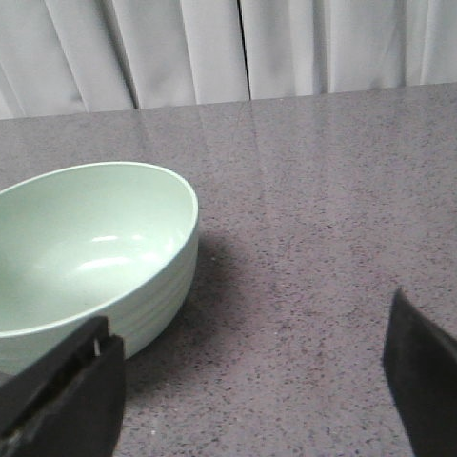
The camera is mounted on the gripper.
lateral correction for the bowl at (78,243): left
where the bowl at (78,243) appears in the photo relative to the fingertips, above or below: above
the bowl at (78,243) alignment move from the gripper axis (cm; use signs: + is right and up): [-15.4, -10.2]
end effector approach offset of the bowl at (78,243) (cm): 29.5
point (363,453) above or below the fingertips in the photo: below
